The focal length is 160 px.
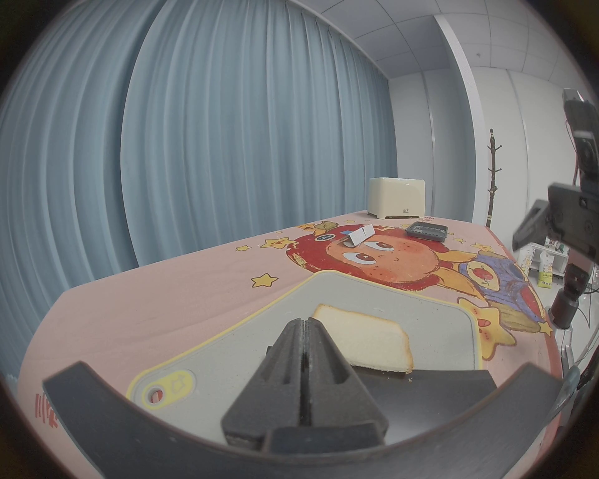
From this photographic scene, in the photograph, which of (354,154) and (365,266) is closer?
(365,266)

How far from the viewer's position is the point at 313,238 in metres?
0.391

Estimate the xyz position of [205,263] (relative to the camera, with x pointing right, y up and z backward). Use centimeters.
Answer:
(-17.3, -4.7, -27.6)

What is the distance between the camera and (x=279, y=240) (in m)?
0.390

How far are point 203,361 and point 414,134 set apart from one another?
3.190 m

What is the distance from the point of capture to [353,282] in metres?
0.195

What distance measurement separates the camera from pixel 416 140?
1976 mm

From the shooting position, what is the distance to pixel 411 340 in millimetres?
101

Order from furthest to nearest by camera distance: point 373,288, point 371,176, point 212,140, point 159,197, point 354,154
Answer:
point 371,176 > point 354,154 > point 212,140 > point 159,197 > point 373,288

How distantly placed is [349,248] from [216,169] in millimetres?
795

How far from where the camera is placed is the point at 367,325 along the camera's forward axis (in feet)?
0.351

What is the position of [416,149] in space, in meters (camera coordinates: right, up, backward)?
(1.859, 1.427, -2.026)

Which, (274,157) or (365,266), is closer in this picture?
(365,266)

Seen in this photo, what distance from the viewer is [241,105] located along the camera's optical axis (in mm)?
732

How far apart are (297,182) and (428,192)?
2305 mm

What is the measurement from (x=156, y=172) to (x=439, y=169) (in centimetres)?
318.1

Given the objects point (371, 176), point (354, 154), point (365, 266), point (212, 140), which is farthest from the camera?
point (371, 176)

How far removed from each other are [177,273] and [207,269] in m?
0.059

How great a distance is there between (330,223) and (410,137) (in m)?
2.735

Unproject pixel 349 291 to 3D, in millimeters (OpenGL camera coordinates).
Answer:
(58, -61, -177)

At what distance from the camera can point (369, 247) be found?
0.313 m

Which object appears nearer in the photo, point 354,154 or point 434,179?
point 354,154

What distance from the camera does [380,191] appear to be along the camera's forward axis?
1.843 feet
